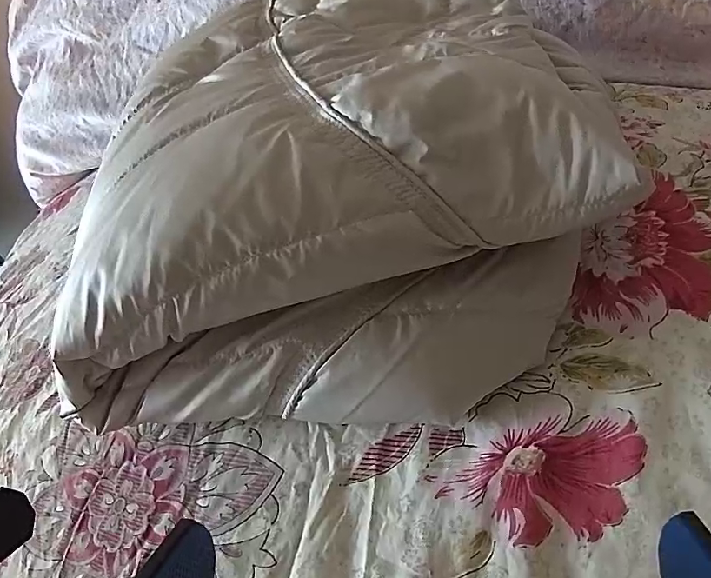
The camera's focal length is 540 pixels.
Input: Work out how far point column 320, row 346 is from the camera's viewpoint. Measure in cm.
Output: It's 21.1 centimetres away.
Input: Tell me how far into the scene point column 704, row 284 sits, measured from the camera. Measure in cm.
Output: Its depth is about 21.0 centimetres.
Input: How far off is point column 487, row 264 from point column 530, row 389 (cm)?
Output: The distance is about 5.4 centimetres.
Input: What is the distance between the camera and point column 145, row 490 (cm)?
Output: I'd estimate 25.0 centimetres.
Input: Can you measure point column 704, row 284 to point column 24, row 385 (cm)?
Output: Just about 46.2 centimetres.
